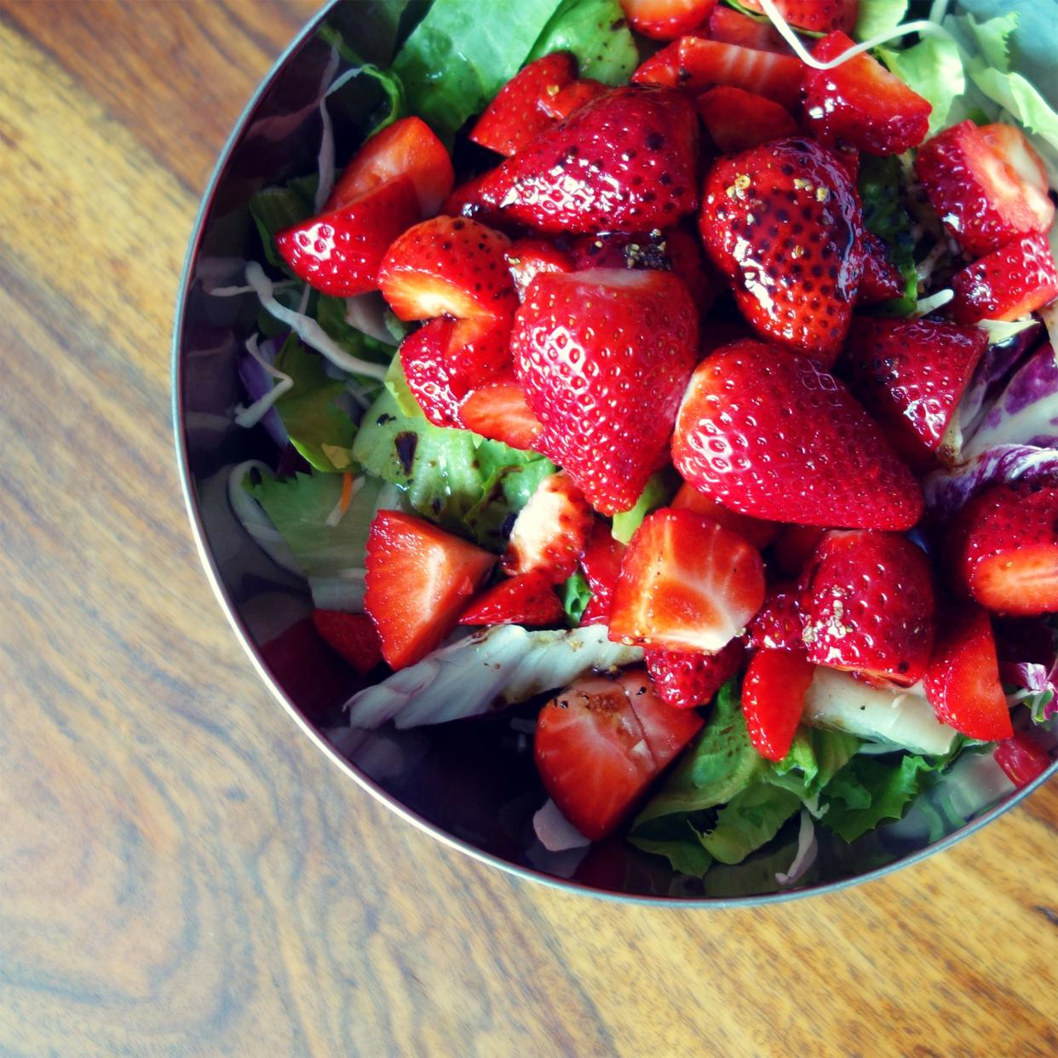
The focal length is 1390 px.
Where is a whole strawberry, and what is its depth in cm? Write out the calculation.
Position in the image: (606, 372)
Endpoints: (604, 269), (606, 512)
Span in pixels = √((606 − 604)² + (512 − 269)²) = 243 px
Actual span ≈ 3.7 cm
Depth = focal length × actual span ÷ span in pixels = 1390 × 3.7 ÷ 243 = 21.2 cm
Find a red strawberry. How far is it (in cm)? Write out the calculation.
Position in the image: (788, 445)
Endpoints: (687, 389), (919, 512)
Span in pixels = √((919 − 687)² + (512 − 389)²) = 263 px
Actual span ≈ 4.0 cm
Depth = focal length × actual span ÷ span in pixels = 1390 × 4.0 ÷ 263 = 21.1 cm
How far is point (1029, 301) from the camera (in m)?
0.232
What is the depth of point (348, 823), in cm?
25.8
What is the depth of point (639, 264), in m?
0.218
